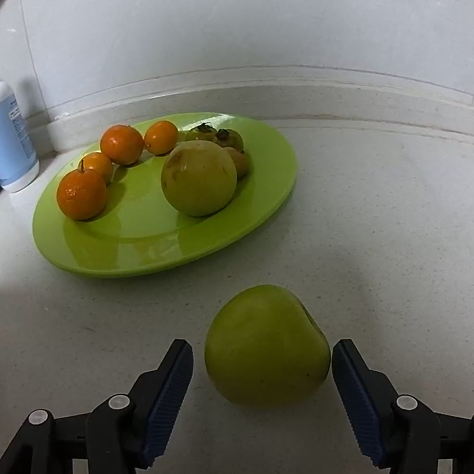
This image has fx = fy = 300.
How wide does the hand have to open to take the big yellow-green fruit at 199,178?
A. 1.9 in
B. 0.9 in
A.
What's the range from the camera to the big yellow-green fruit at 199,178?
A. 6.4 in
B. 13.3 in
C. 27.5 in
A.
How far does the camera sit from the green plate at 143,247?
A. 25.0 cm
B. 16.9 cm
B.
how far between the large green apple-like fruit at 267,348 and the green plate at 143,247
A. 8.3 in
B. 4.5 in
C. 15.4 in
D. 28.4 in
B.
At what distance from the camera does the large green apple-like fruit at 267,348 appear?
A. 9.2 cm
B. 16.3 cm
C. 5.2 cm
A.
